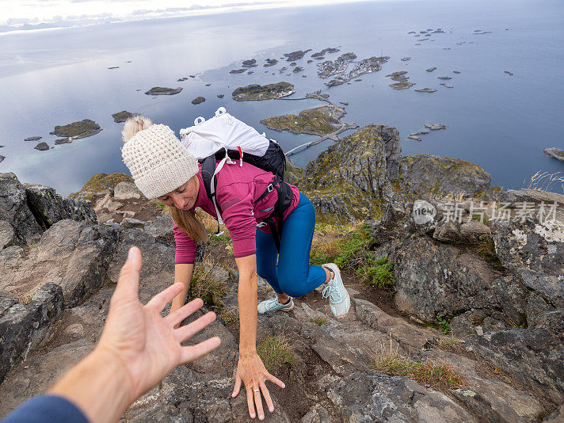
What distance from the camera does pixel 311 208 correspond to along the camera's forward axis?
512cm

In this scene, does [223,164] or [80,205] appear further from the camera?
[80,205]

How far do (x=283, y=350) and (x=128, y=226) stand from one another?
35.1 ft

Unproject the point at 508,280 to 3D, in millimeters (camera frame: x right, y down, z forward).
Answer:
(4547, 1391, 5958)

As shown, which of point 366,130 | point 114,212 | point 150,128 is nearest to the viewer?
point 150,128

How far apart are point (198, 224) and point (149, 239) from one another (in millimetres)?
3861

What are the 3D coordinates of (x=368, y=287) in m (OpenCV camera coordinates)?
(2.48, 2.17, 8.37)

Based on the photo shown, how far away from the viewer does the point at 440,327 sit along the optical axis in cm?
675

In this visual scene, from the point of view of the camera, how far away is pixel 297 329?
5.41m

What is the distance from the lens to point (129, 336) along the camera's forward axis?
190cm

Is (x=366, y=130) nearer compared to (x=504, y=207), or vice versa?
(x=504, y=207)

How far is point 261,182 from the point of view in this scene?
3.99 metres

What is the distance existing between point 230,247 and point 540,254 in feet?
27.0

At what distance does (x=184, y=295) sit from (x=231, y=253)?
5.70m

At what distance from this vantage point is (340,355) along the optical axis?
186 inches

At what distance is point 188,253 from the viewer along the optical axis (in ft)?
13.6

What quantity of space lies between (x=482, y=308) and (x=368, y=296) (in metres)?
2.60

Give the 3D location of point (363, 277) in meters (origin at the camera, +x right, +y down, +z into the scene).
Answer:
(2.39, 1.94, 8.54)

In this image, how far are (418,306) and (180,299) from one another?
586cm

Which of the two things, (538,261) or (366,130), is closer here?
(538,261)

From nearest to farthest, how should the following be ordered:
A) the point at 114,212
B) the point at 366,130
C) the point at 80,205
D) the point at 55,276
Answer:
the point at 55,276
the point at 80,205
the point at 114,212
the point at 366,130

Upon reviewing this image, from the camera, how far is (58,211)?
8.90 meters

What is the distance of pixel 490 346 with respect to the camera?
15.9ft
